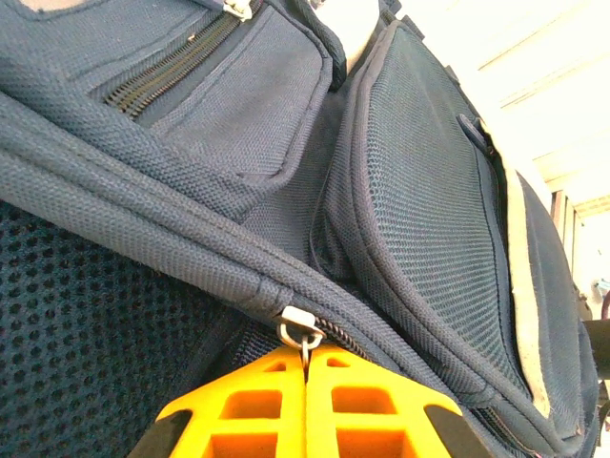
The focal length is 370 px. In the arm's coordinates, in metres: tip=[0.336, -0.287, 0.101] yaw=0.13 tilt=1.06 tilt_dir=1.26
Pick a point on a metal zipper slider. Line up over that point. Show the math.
Metal zipper slider: at (293, 317)
Where the gripper would land: (304, 362)
Offset right in the picture: about -0.015 m
Offset up in the picture: about 0.006 m
Picture right, in the arm's axes = (cos(yaw), sin(yaw)) = (cos(0.13), sin(0.13)) = (0.992, 0.130)
Picture up, in the arm's axes = (-sin(yaw), cos(yaw)) = (-0.130, 0.992)
Move = offset right * picture right + offset up * picture up = -0.015 * (0.992, 0.130) + 0.006 * (-0.130, 0.992) = (-0.016, 0.004) m
Target = tip + move = (0.336, -0.287) + (-0.016, 0.004) = (0.320, -0.283) m
Distance to move = sqrt((-0.016)^2 + 0.004^2) = 0.016 m
Lined up before moving (within 0.02 m)? 0.016 < 0.02, so yes
